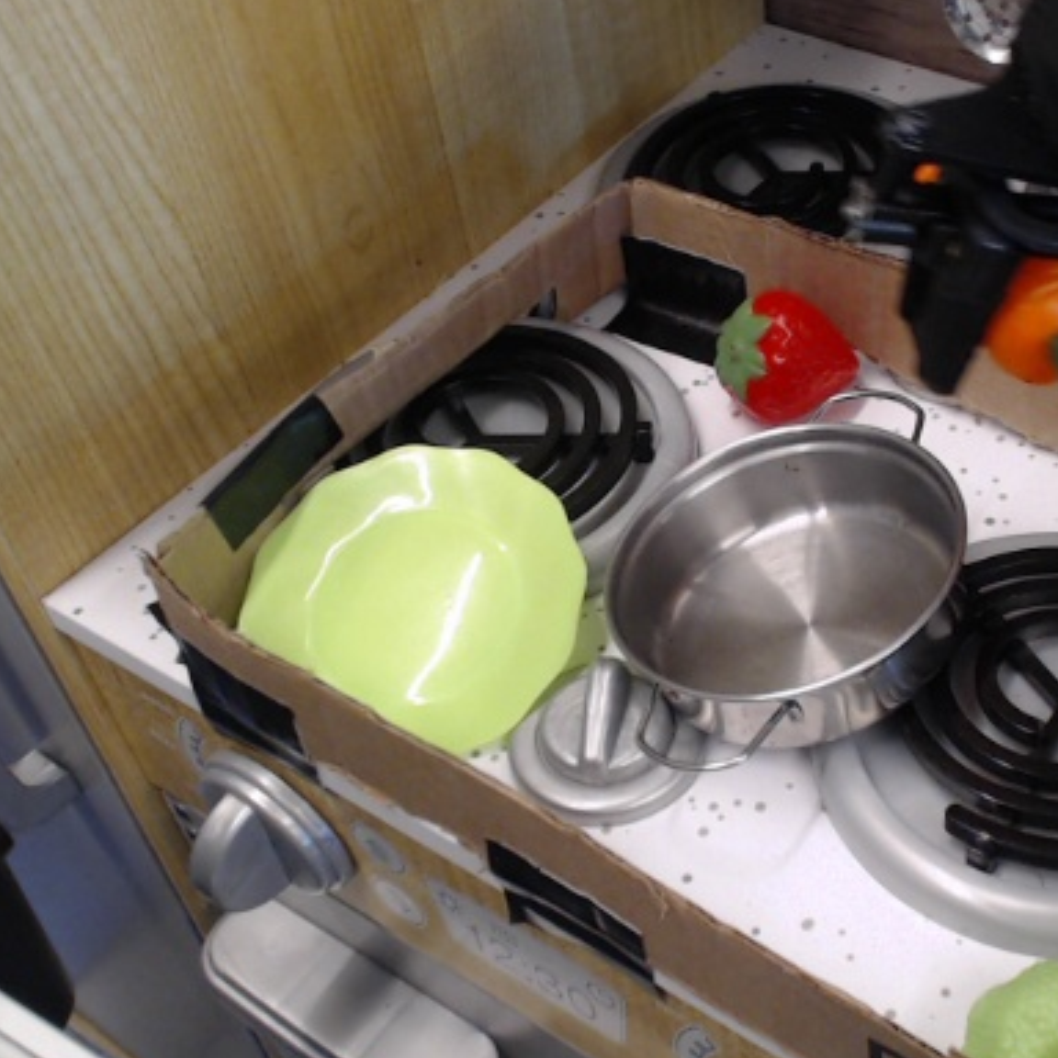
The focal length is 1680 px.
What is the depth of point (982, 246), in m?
0.346
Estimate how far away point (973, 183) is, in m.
0.346
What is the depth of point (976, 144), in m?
0.336
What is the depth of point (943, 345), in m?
0.370
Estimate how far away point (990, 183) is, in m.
0.348
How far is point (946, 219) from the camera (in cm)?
35.1
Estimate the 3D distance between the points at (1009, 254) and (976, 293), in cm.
1.2
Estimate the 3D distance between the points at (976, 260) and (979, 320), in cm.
1.9
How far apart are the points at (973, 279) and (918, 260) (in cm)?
3.0
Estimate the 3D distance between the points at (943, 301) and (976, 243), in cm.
1.8
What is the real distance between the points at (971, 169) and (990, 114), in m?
0.012
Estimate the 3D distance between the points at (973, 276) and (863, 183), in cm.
3.0
